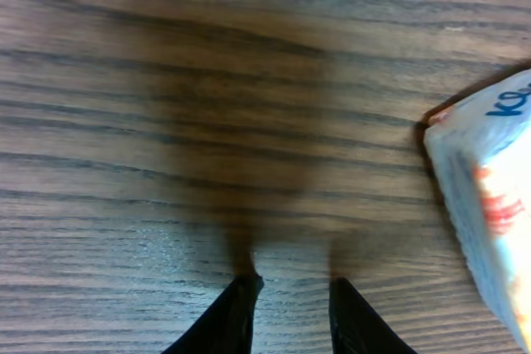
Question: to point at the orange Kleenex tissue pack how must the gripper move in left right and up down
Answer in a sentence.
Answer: In the wrist camera view, aligning the jaws with the orange Kleenex tissue pack takes a move of 4.4 cm right and 5.2 cm up.

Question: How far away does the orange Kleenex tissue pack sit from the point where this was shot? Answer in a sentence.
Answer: From where the picture was taken, the orange Kleenex tissue pack is about 6.1 cm away.

